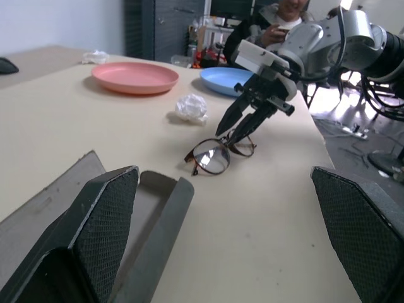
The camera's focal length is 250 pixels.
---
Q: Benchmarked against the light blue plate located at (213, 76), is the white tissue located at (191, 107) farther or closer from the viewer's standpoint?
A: closer
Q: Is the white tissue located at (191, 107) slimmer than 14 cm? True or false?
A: true
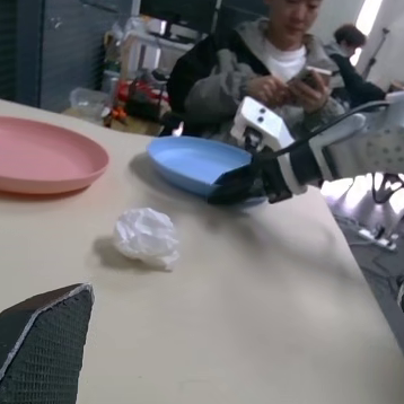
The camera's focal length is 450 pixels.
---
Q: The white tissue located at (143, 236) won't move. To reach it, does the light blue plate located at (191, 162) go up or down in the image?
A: down
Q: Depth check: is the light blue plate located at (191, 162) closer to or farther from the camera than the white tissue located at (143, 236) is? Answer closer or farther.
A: farther
